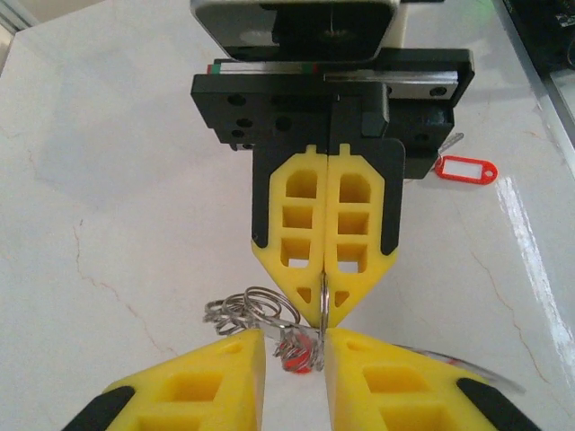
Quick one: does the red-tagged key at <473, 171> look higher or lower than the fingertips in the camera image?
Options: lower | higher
higher
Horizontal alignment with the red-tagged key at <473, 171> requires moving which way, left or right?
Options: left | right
right
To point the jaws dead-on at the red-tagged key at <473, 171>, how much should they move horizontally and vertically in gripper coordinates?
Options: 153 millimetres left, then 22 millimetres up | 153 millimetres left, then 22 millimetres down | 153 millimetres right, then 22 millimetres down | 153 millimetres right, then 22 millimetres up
153 millimetres right, then 22 millimetres down
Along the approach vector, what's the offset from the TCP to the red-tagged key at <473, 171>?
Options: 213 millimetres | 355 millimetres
213 millimetres
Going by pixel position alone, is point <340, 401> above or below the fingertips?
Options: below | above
below
